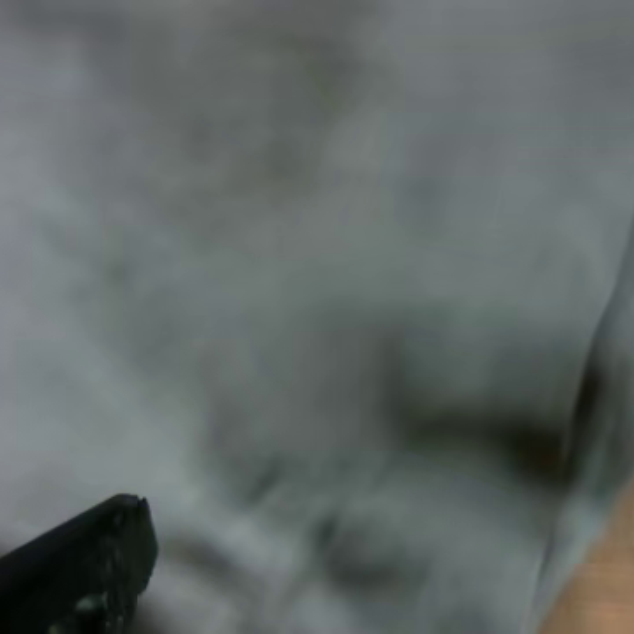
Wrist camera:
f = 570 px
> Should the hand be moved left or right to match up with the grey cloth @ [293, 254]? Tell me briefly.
Measured against the claw, the grey cloth lies left.
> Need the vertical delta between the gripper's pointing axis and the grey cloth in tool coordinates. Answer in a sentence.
In the tool frame, the up-or-down offset from the tool line to the grey cloth is 4.2 cm up.
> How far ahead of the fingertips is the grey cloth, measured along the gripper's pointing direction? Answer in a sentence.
The forward distance from the fingertips along the gripper's axis to the grey cloth is 1.5 cm.
